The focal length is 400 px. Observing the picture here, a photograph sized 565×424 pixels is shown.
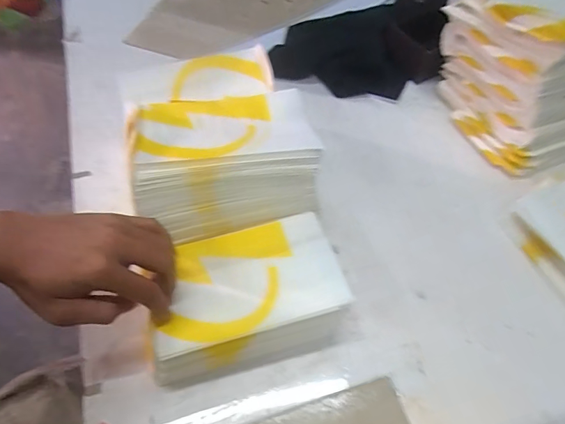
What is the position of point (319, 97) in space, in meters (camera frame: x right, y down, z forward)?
(0.058, -0.177, 0.626)

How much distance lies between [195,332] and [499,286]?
348 millimetres

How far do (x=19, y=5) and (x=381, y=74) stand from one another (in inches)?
78.89

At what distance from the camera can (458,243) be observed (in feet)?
1.637

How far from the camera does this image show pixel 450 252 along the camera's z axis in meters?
0.493

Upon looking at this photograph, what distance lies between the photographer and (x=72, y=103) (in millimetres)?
606

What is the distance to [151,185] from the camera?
1.208 feet

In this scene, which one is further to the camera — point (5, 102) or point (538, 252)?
point (5, 102)

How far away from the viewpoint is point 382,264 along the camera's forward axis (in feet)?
1.577

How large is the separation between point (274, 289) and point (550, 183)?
416mm

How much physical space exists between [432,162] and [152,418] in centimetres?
46.3

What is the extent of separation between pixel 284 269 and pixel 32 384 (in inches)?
12.55

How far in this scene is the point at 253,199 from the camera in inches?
16.00

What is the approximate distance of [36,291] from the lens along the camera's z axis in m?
0.300

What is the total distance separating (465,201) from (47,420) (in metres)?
0.551

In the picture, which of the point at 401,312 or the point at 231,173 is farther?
the point at 401,312

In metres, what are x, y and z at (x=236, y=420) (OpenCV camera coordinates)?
(-0.042, 0.193, 0.374)

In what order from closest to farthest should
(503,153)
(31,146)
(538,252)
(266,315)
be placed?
(266,315), (538,252), (503,153), (31,146)

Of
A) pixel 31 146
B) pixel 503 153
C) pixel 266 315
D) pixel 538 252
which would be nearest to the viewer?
pixel 266 315

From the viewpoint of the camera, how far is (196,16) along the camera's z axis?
0.740 meters

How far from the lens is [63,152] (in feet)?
4.542

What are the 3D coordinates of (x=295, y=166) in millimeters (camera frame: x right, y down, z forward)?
(13, -44, 393)
